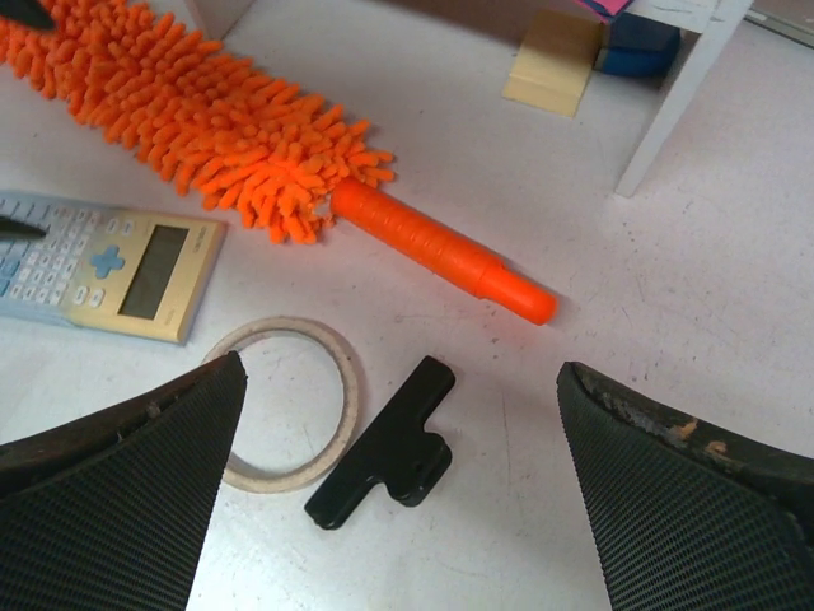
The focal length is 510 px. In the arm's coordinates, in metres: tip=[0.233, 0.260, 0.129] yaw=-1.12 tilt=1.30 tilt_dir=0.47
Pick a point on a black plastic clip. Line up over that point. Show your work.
Black plastic clip: pixel (382, 446)
Where the gripper would land: (418, 437)
Error right in the picture ≈ -0.019 m
Error up in the picture ≈ -0.004 m
Picture right, in the arm's axes = (cos(yaw), sin(yaw)) = (cos(-1.12), sin(-1.12)) = (0.436, -0.900)
Picture up, in the arm's axes = (-sin(yaw), cos(yaw)) = (0.900, 0.436)
Move = error right * picture right + error up * picture up = -0.019 * (0.436, -0.900) + (-0.004) * (0.900, 0.436) = (-0.012, 0.015) m
Goal = tip + move = (0.233, 0.260) + (-0.012, 0.015) = (0.221, 0.275) m
Distance to move = sqrt((-0.012)^2 + 0.015^2) = 0.019 m
Lined up before the move (within 0.02 m)? 0.019 < 0.02, so yes
